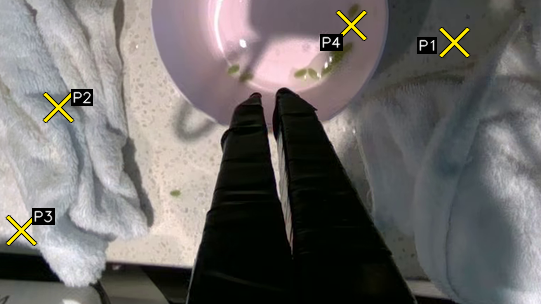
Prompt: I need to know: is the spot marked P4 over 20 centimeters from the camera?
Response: yes

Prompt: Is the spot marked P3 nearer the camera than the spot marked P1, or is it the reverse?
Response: the spot marked P1

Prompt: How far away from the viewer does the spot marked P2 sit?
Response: 28.1 centimeters

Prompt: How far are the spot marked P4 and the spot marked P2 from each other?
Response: 18.9 centimeters

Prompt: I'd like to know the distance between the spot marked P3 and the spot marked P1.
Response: 35.8 centimeters

